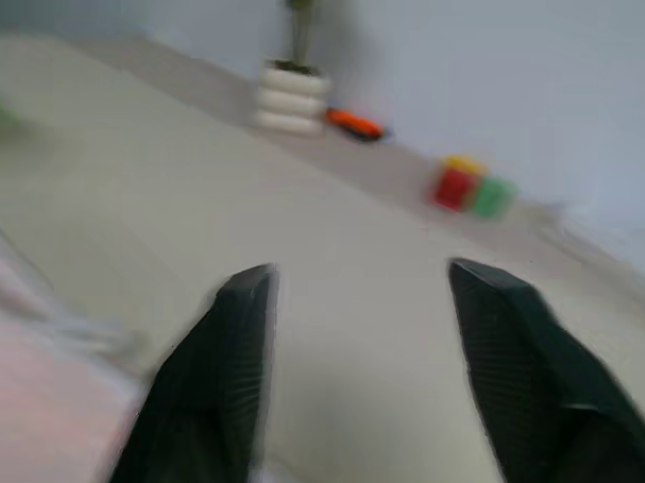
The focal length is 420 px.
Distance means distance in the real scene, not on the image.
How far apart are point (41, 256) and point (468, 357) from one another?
0.269 meters

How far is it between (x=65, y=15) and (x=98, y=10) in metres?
0.086

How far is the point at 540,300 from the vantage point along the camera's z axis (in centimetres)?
7.3

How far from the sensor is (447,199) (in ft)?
1.666

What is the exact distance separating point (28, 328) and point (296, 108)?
445 millimetres

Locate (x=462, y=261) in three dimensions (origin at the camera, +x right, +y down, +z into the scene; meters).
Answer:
(0.032, 0.005, 0.097)

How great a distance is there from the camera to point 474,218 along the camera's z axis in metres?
0.506

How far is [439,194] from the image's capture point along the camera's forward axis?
1.663ft

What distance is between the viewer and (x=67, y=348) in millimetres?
209

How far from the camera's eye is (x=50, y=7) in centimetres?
86.8

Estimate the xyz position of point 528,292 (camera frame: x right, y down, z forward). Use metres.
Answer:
(0.037, 0.009, 0.075)

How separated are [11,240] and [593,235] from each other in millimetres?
554

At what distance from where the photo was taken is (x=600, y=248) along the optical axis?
0.473m

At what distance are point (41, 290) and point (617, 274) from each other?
0.543 metres

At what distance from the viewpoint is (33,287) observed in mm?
237

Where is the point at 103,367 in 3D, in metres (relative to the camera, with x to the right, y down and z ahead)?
(-0.109, 0.063, 0.206)

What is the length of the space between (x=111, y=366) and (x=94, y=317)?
0.120 feet

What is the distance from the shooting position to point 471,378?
87 millimetres
